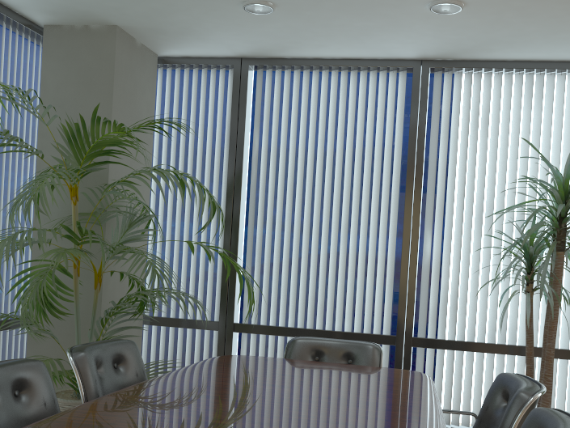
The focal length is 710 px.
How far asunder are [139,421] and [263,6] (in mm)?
3064

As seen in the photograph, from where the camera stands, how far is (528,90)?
5778 mm

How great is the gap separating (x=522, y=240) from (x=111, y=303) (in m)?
3.11

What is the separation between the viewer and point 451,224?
5818 millimetres

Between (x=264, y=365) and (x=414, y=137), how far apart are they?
2.57 m

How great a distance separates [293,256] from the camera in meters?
6.11

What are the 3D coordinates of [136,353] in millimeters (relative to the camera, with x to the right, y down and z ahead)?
(-855, 806, 4084)

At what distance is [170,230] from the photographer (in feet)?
20.8

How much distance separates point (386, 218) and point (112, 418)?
3.66 m

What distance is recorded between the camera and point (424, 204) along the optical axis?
5938 mm

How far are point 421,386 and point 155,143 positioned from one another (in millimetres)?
3648

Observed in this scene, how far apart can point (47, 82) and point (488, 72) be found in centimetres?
349

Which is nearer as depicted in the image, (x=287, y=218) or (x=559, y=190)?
(x=559, y=190)

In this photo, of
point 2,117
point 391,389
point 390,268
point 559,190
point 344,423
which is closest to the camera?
point 344,423

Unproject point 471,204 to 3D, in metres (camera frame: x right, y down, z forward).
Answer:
(1.53, -0.08, 5.79)

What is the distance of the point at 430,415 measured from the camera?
301cm

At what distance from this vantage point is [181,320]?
618 centimetres

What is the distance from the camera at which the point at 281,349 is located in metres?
6.06

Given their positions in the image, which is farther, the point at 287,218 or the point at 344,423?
the point at 287,218

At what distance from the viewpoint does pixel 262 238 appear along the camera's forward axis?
20.1 ft

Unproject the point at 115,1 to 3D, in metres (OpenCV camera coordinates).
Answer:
(-1.15, -1.43, 4.99)

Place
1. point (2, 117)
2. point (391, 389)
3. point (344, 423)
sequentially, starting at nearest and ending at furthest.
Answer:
point (344, 423)
point (391, 389)
point (2, 117)
